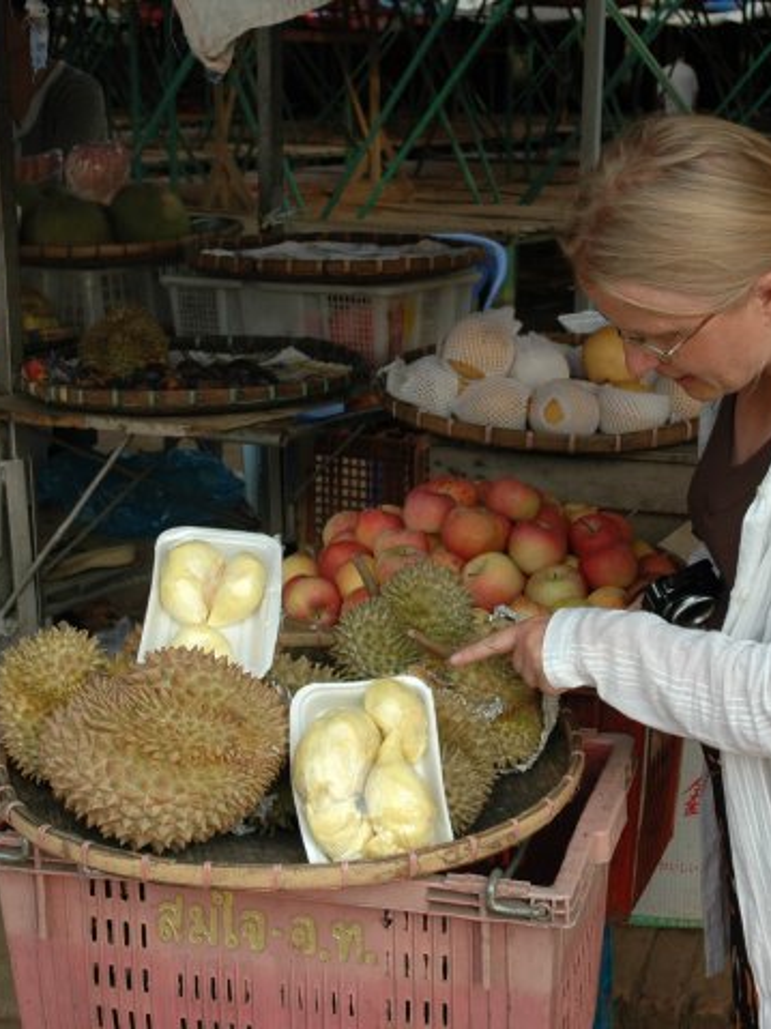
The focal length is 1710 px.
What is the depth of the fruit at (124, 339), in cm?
322.0
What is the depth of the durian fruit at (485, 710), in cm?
179.0
